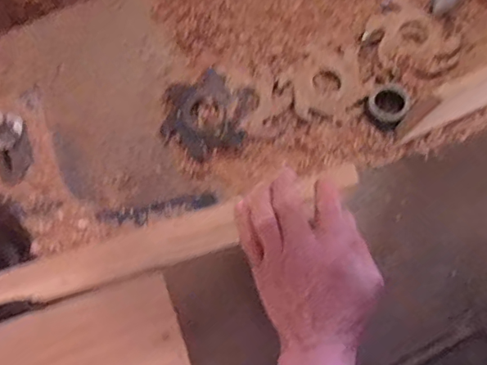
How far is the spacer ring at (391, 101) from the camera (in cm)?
58.2
